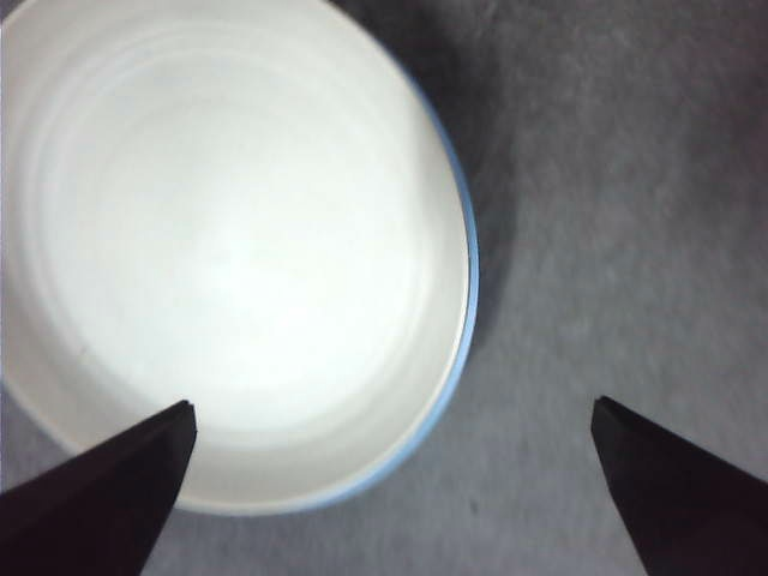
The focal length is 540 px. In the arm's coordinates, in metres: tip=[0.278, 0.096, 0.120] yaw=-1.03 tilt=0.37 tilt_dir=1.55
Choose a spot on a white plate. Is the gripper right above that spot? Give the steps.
White plate: at (238, 225)
Spot straight below the gripper: (459, 334)
Gap right in the image ≈ -0.097 m
Gap up in the image ≈ 0.034 m
Image right, in the arm's axes = (cos(yaw), sin(yaw)) = (cos(-1.03), sin(-1.03)) = (0.515, -0.857)
Image up, in the arm's axes = (-sin(yaw), cos(yaw)) = (0.857, 0.515)
Move = gap right × image right + gap up × image up = -0.097 × (0.515, -0.857) + 0.034 × (0.857, 0.515) = (-0.021, 0.101) m
New position = tip + move = (0.278, 0.096) + (-0.021, 0.101) = (0.257, 0.197) m
Length of the move = √((-0.021)² + 0.101²) = 0.103 m
Lined up (within 0.02 m)? 0.103 ≥ 0.02, so no
